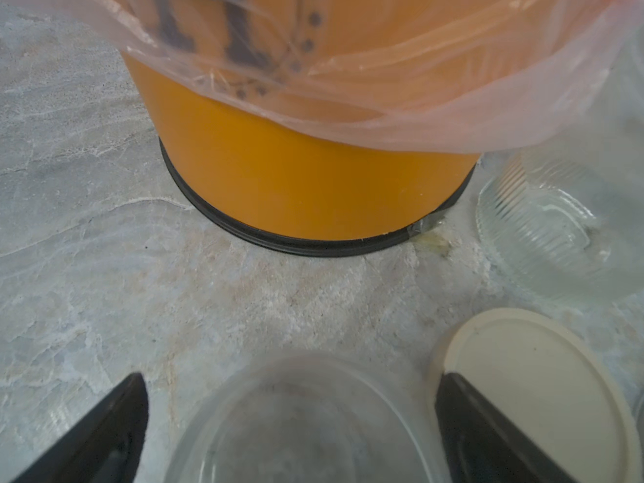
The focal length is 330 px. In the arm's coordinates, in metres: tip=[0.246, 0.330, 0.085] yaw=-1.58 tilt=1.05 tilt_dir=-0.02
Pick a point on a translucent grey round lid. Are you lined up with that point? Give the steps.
Translucent grey round lid: pixel (305, 427)
Spot straight below the gripper: (299, 409)
Error right in the picture ≈ 0.003 m
Error up in the picture ≈ -0.007 m
Picture right, in the arm's axes = (cos(yaw), sin(yaw)) = (cos(-1.58), sin(-1.58)) = (-0.009, -1.000)
Picture up, in the arm's axes = (-sin(yaw), cos(yaw)) = (1.000, -0.009)
Move = error right × picture right + error up × picture up = 0.003 × (-0.009, -1.000) + (-0.007) × (1.000, -0.009) = (-0.007, -0.003) m
Goal = tip + move = (0.246, 0.330) + (-0.007, -0.003) = (0.239, 0.327) m
Length of the move = √((-0.007)² + (-0.003)²) = 0.008 m
Lined up (within 0.02 m)? 0.008 < 0.02, so yes
